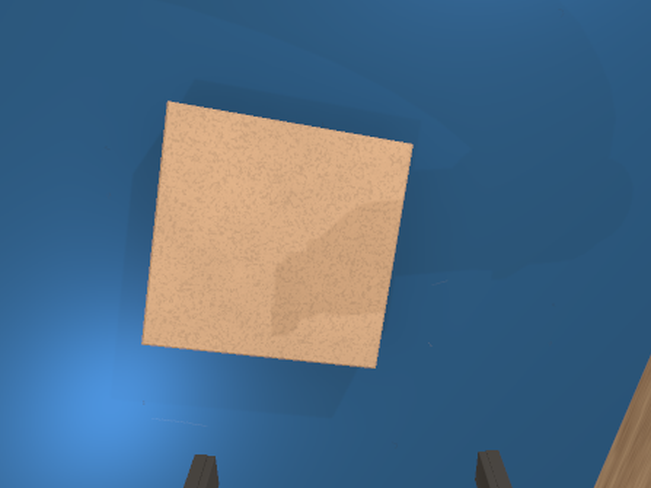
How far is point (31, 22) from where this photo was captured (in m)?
0.220

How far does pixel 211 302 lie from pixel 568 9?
19.7 cm

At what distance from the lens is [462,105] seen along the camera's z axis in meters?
0.239

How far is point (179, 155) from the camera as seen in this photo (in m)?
0.209

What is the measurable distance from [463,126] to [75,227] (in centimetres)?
16.9

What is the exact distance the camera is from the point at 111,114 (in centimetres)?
22.7

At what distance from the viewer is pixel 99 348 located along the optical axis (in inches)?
9.35

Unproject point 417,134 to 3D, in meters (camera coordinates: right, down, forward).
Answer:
(0.040, -0.047, 0.239)

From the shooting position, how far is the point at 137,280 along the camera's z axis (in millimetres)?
236

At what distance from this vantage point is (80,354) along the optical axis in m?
0.237

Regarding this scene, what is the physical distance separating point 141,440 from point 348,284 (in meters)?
0.117

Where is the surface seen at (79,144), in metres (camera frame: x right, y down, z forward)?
(-0.098, -0.039, 0.227)

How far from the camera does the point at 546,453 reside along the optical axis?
0.264 meters
